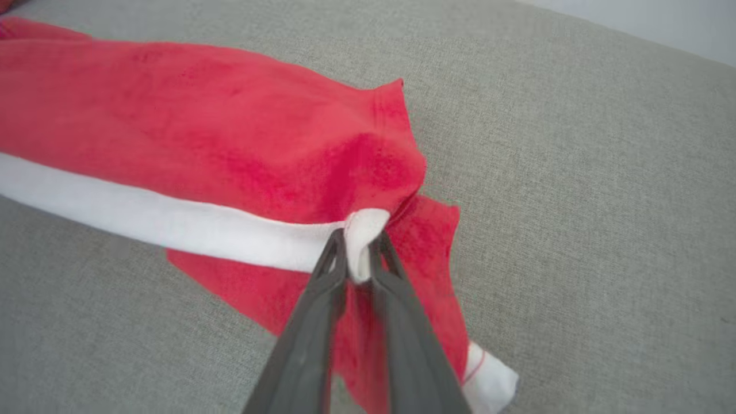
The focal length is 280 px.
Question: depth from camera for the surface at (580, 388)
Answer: 0.125 metres

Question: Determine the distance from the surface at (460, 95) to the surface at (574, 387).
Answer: 0.172 metres

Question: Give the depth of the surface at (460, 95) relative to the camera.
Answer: 0.186 metres

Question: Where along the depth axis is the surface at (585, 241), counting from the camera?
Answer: 0.148 metres

